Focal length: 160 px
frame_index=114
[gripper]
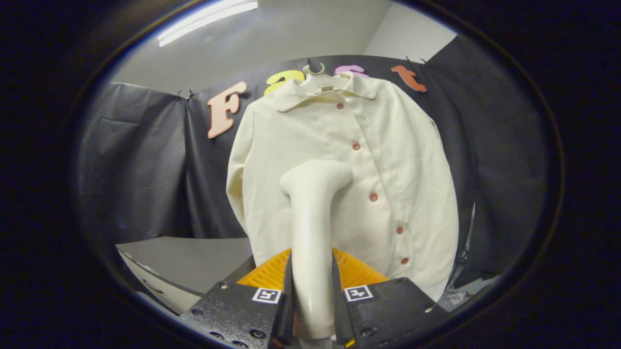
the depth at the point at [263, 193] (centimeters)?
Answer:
26
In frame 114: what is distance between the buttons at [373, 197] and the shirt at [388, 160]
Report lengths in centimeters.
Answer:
8
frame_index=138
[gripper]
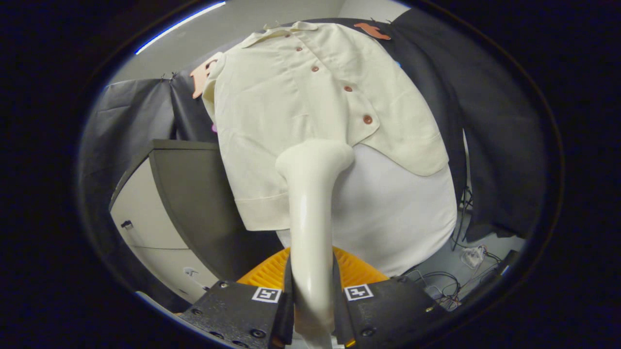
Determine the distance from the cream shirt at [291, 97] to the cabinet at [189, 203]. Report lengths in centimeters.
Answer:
25
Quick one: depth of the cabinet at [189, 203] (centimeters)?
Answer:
16
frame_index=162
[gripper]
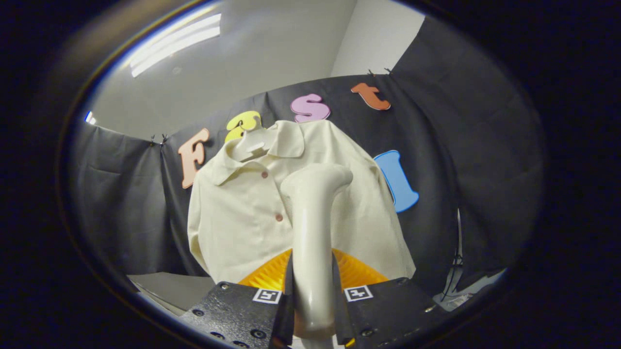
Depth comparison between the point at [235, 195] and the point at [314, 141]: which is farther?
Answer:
point at [314, 141]
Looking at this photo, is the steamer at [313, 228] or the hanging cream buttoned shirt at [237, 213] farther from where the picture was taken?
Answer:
hanging cream buttoned shirt
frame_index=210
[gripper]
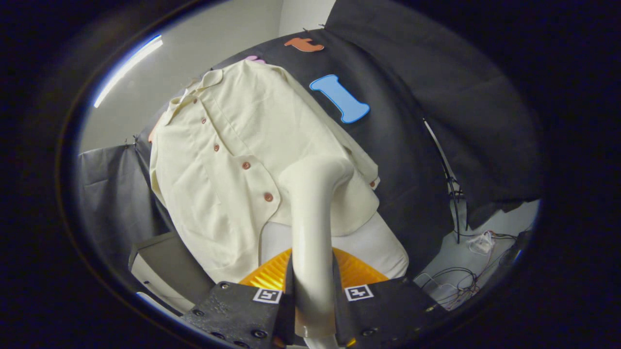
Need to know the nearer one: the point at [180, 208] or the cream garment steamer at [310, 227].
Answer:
cream garment steamer at [310, 227]
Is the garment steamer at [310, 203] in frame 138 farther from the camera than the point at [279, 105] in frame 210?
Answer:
no
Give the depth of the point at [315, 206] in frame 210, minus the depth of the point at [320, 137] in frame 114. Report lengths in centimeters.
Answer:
-14
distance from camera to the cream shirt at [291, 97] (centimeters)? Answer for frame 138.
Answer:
24
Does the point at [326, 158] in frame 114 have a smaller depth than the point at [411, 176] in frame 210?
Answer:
yes
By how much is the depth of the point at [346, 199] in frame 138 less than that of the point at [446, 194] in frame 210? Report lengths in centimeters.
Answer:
39
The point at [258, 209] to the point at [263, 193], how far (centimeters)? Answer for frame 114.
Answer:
3
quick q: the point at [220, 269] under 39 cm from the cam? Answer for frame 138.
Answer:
yes
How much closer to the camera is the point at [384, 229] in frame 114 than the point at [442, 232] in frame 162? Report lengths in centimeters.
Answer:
32
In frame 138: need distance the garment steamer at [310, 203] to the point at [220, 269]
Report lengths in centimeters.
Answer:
18
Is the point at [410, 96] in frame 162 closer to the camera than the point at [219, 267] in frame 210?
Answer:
no
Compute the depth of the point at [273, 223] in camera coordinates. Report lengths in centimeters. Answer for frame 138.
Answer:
24
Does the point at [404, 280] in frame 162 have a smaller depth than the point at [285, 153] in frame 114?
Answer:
yes
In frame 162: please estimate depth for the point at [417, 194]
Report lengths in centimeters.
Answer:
62
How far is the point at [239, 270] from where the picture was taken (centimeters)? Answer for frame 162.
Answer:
23
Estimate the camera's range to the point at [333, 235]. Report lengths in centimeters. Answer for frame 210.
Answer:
23
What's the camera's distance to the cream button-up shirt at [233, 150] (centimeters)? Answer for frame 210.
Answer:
26
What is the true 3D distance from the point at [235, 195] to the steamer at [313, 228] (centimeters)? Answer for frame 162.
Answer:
23
